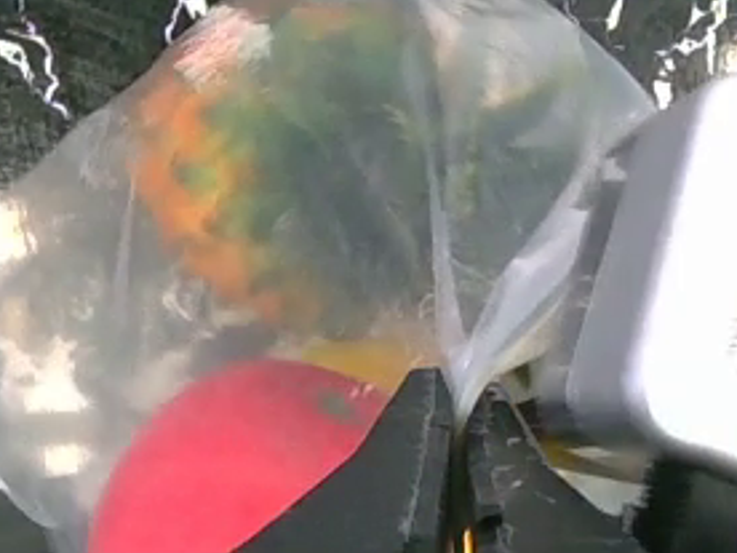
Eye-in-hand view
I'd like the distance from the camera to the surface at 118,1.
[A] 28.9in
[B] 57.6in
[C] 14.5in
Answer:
[C]
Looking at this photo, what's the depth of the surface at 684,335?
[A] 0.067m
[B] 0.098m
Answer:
[B]
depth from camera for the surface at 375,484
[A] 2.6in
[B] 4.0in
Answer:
[B]
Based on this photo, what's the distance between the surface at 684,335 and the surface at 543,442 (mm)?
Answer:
31mm
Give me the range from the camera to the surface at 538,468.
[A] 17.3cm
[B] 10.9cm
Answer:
[B]
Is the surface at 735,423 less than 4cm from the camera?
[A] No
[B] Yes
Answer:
[A]
